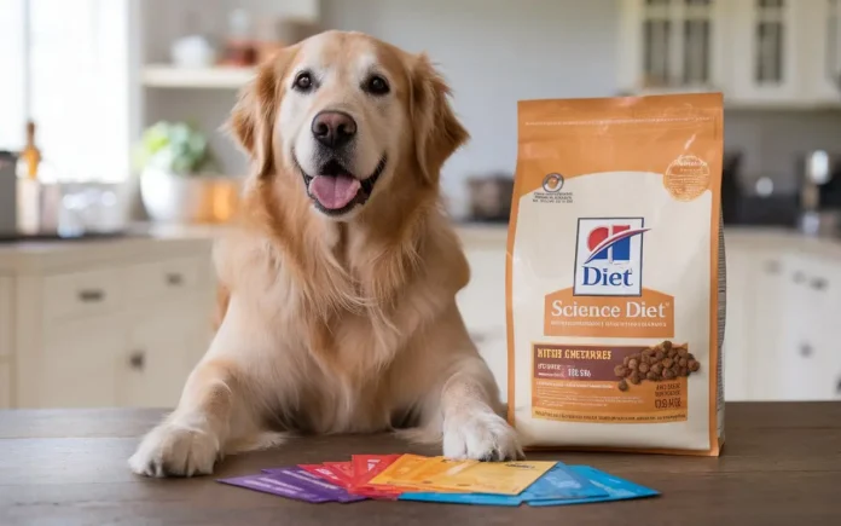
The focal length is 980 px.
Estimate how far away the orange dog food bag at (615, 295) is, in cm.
103.1
